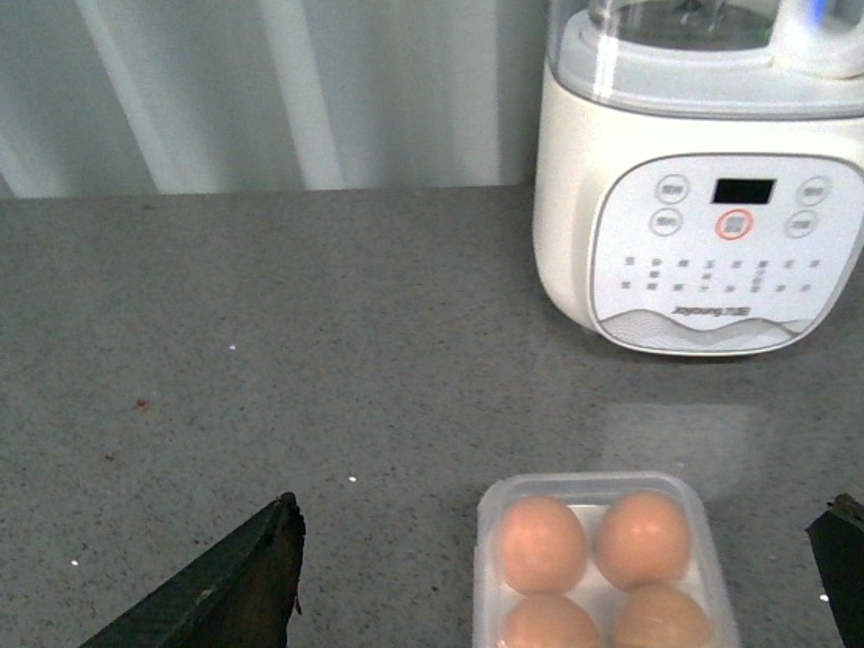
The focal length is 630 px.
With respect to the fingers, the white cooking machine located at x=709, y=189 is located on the right.
